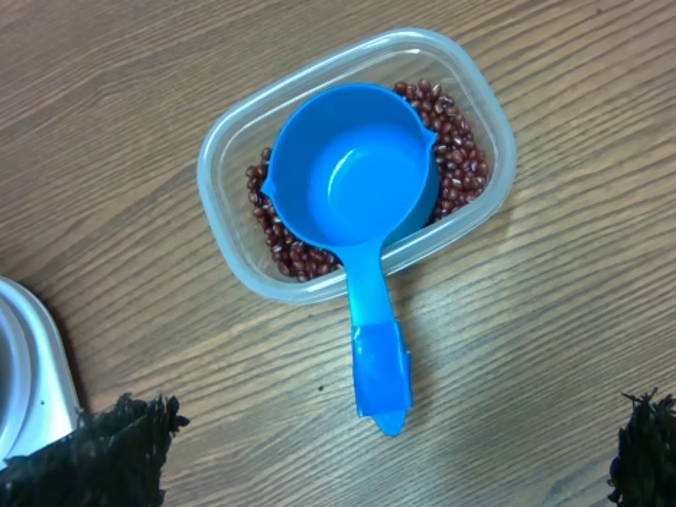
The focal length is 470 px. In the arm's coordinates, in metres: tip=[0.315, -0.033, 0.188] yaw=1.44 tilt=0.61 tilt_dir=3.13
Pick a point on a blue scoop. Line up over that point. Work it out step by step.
Blue scoop: at (353, 174)
Where the gripper would land: (426, 370)
Offset right in the picture ~ -0.041 m
Offset up in the picture ~ 0.116 m
Picture right, in the arm's axes = (cos(yaw), sin(yaw)) = (cos(1.44), sin(1.44)) = (0.130, 0.991)
Picture up, in the arm's axes = (-sin(yaw), cos(yaw)) = (-0.991, 0.130)
Move = offset right * picture right + offset up * picture up = -0.041 * (0.130, 0.991) + 0.116 * (-0.991, 0.130) = (-0.120, -0.026) m
Goal = tip + move = (0.315, -0.033) + (-0.120, -0.026) = (0.195, -0.059) m
Distance to move = sqrt((-0.120)**2 + (-0.026)**2) = 0.123 m
Lined up already (within 0.02 m)? 0.123 >= 0.02, so no
